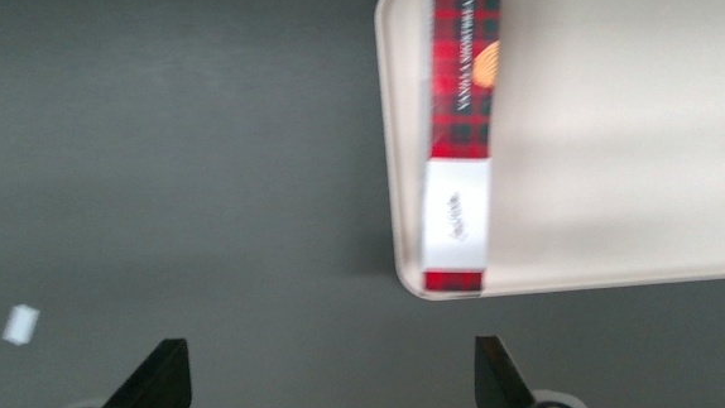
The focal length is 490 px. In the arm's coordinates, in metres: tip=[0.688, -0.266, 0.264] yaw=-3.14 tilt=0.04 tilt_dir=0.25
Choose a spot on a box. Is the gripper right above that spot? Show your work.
Box: pixel (464, 120)
Going straight down, the gripper lands at: (360, 191)
Error right in the picture ~ 0.069 m
Error up in the picture ~ 0.065 m
Picture right, in the arm's axes = (cos(yaw), sin(yaw)) = (cos(-3.14), sin(-3.14)) = (-1.000, -0.002)
Picture up, in the arm's axes = (-sin(yaw), cos(yaw)) = (0.002, -1.000)
Move = error right * picture right + error up * picture up = 0.069 * (-1.000, -0.002) + 0.065 * (0.002, -1.000) = (-0.069, -0.065) m
Target = tip + move = (0.688, -0.266) + (-0.069, -0.065) = (0.619, -0.331) m
Distance to move = sqrt((-0.069)**2 + (-0.065)**2) = 0.095 m
Lined up (within 0.02 m)? 0.095 >= 0.02, so no
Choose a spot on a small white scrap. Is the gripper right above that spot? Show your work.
Small white scrap: pixel (22, 324)
Going straight down, the gripper lands at: (360, 191)
Error right in the picture ~ -0.318 m
Error up in the picture ~ -0.126 m
Picture right, in the arm's axes = (cos(yaw), sin(yaw)) = (cos(-3.14), sin(-3.14)) = (-1.000, -0.002)
Picture up, in the arm's axes = (-sin(yaw), cos(yaw)) = (0.002, -1.000)
Move = error right * picture right + error up * picture up = -0.318 * (-1.000, -0.002) + (-0.126) * (0.002, -1.000) = (0.318, 0.127) m
Target = tip + move = (0.688, -0.266) + (0.318, 0.127) = (1.006, -0.139) m
Distance to move = sqrt(0.318**2 + 0.127**2) = 0.342 m
Lined up (within 0.02 m)? 0.342 >= 0.02, so no
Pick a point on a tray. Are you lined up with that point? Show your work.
Tray: pixel (638, 125)
Going straight down, the gripper lands at: (360, 191)
Error right in the picture ~ 0.227 m
Error up in the picture ~ 0.055 m
Picture right, in the arm's axes = (cos(yaw), sin(yaw)) = (cos(-3.14), sin(-3.14)) = (-1.000, -0.002)
Picture up, in the arm's axes = (-sin(yaw), cos(yaw)) = (0.002, -1.000)
Move = error right * picture right + error up * picture up = 0.227 * (-1.000, -0.002) + 0.055 * (0.002, -1.000) = (-0.227, -0.055) m
Target = tip + move = (0.688, -0.266) + (-0.227, -0.055) = (0.461, -0.321) m
Distance to move = sqrt((-0.227)**2 + (-0.055)**2) = 0.234 m
Lined up (within 0.02 m)? 0.234 >= 0.02, so no
